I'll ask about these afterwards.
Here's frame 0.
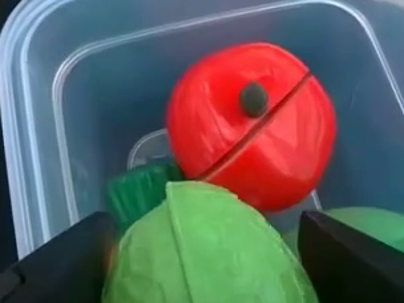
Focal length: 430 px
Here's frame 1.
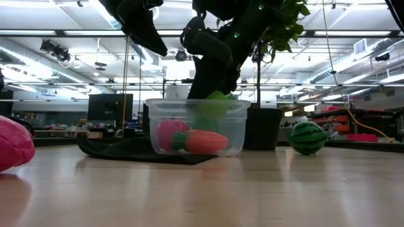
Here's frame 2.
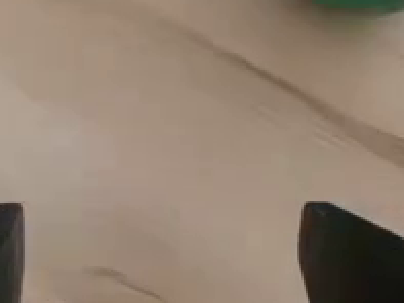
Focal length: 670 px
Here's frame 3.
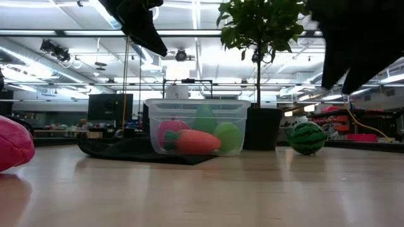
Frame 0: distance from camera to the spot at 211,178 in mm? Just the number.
129

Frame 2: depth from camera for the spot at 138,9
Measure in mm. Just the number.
206

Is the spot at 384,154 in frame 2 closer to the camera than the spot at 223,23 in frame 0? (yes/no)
no

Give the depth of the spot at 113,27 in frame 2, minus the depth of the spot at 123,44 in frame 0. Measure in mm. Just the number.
66

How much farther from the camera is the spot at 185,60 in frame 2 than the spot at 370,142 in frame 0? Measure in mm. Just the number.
44

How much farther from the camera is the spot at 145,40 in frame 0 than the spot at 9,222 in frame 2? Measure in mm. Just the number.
48

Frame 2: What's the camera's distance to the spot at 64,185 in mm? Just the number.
197

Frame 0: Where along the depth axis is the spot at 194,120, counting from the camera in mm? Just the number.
131

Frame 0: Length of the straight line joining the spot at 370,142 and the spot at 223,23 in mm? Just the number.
69

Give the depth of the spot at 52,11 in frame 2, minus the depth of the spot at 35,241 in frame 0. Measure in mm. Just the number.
104

